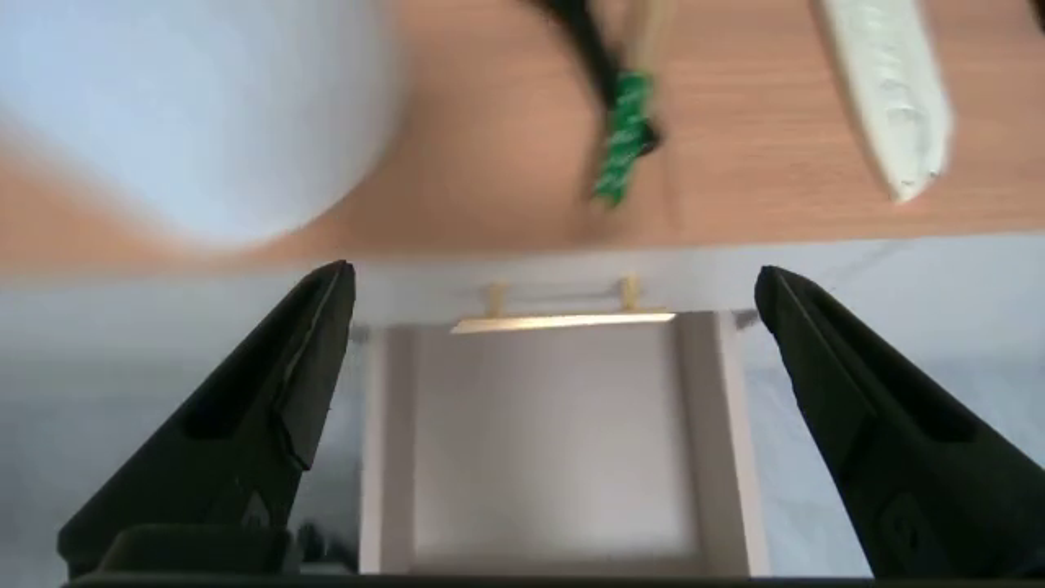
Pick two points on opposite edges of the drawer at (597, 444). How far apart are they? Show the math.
True span ≈ 35.6 cm
Endpoints: (364, 444), (750, 444)
Apparent span = 750 - 364 = 386 px
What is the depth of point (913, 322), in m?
0.443
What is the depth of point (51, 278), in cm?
26.2
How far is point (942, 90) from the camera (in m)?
0.275
